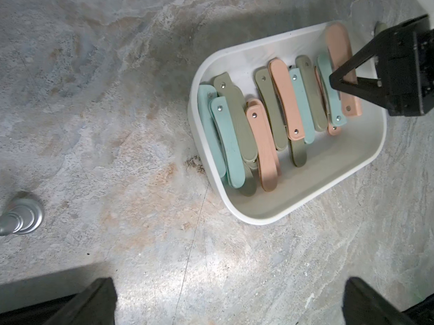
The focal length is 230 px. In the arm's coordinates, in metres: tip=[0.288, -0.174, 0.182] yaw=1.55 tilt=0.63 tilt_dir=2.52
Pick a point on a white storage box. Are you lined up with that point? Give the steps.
White storage box: at (313, 192)
Going straight down, the gripper lands at: (165, 211)
Offset right in the picture ≈ 0.146 m
Offset up in the picture ≈ 0.020 m
Picture right, in the arm's axes = (cos(yaw), sin(yaw)) = (cos(1.55), sin(1.55)) = (0.021, 1.000)
Picture up, in the arm's axes = (-sin(yaw), cos(yaw)) = (-1.000, 0.021)
Move = offset right × picture right + offset up × picture up = 0.146 × (0.021, 1.000) + 0.020 × (-1.000, 0.021) = (-0.017, 0.146) m
New position = tip + move = (0.288, -0.174) + (-0.017, 0.146) = (0.271, -0.028) m
Distance to move = √((-0.017)² + 0.146²) = 0.147 m
Lined up (within 0.02 m)? 0.147 ≥ 0.02, so no
